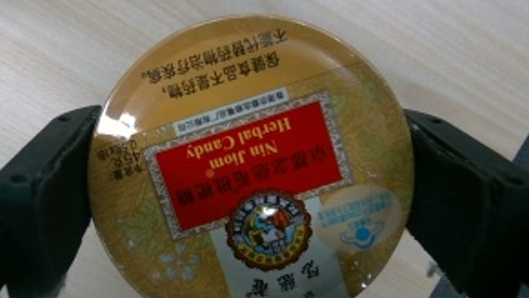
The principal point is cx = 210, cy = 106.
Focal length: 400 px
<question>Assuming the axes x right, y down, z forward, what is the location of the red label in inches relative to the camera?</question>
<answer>(0.5, 0.3, 2.8)</answer>
